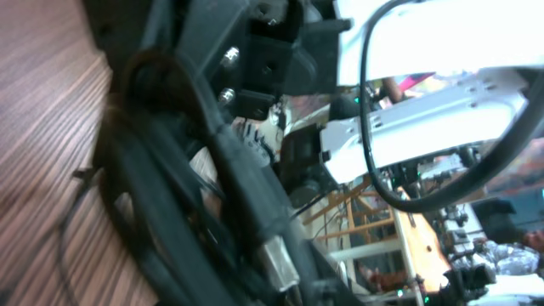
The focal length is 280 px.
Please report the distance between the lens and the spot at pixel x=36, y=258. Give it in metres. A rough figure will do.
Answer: 0.21 m
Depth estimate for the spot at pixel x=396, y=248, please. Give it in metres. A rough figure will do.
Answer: 1.48 m
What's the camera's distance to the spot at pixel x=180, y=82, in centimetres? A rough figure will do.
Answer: 9 cm
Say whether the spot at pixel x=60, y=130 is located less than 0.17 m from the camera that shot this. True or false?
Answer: false
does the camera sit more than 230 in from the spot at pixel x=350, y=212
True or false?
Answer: false
